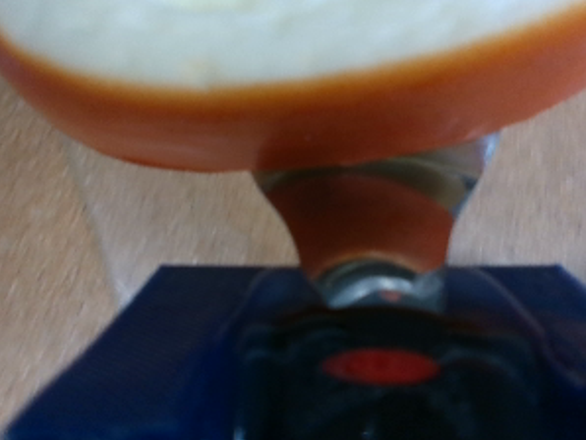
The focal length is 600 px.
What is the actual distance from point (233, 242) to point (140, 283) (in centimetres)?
3.9

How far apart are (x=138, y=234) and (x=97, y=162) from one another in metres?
0.034

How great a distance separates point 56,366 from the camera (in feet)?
0.756

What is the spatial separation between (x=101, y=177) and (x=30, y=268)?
0.144 ft

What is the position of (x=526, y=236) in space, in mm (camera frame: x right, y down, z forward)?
(89, 6, 228)

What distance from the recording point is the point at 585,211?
22.9 centimetres

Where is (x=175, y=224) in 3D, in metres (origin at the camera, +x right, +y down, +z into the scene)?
(-0.046, 0.002, 0.237)

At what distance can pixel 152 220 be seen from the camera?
23.8cm

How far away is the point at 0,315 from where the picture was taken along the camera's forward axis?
235 millimetres

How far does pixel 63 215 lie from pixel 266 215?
0.080 meters

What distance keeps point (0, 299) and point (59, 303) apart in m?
0.023

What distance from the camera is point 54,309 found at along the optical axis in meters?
0.234

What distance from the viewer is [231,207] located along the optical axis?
0.237 metres

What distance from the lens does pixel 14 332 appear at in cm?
23.4

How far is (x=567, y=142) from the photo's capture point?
23.3 centimetres

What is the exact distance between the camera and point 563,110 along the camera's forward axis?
0.235 metres

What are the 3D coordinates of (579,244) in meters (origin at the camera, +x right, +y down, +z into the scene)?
(0.108, 0.009, 0.227)

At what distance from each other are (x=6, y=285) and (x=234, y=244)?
8.9 cm
